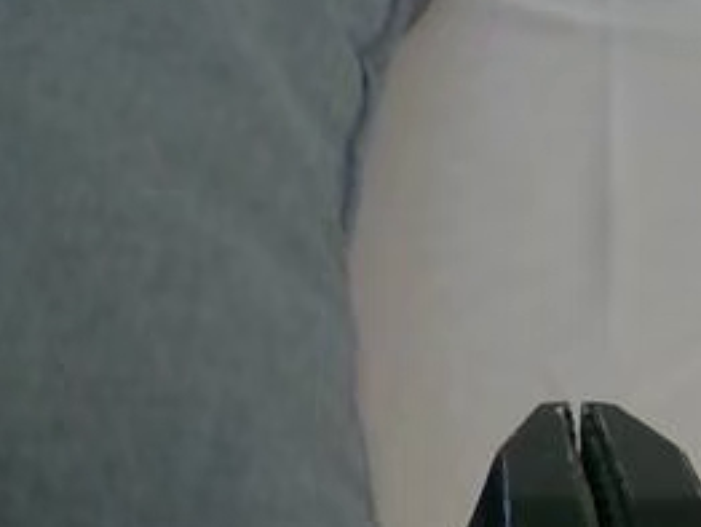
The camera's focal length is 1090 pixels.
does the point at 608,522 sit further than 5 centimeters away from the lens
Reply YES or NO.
YES
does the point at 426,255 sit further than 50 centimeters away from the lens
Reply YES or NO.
NO
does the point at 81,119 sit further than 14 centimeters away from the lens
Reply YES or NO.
YES
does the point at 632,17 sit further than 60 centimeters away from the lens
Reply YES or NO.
NO
